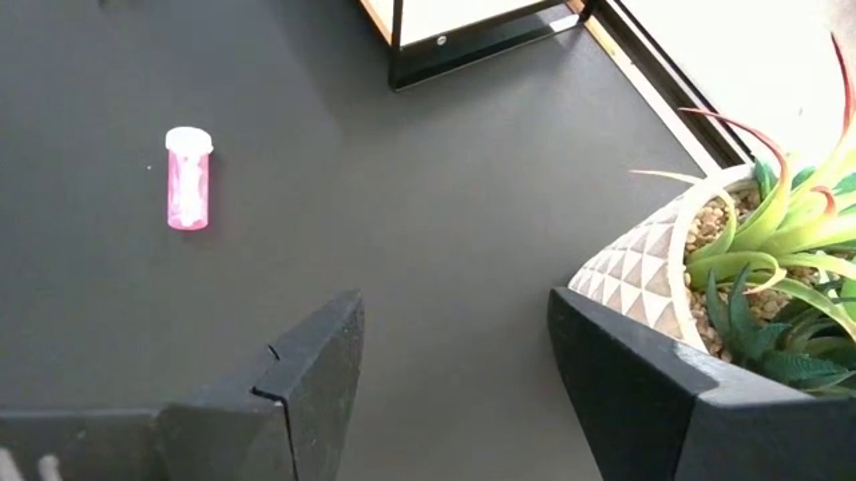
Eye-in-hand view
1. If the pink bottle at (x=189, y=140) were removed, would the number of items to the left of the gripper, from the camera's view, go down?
yes
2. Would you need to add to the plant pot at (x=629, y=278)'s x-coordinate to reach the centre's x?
no
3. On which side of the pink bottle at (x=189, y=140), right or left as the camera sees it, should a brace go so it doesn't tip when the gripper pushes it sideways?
left
